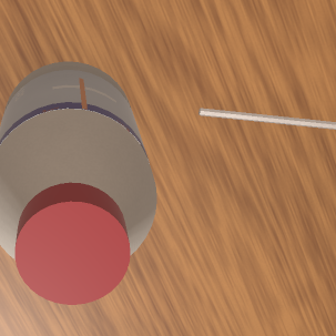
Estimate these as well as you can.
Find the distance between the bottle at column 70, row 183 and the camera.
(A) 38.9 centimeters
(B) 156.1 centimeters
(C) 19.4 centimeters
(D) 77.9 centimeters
(C)
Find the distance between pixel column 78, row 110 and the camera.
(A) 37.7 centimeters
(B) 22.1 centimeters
(B)
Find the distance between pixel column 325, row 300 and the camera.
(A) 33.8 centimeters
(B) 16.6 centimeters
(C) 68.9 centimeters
(A)
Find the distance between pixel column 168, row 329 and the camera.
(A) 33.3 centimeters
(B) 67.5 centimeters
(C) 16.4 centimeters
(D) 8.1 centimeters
(A)
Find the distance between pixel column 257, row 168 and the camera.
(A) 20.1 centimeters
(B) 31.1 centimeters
(B)
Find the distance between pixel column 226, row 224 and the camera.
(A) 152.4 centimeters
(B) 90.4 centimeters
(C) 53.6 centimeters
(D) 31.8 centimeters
(D)
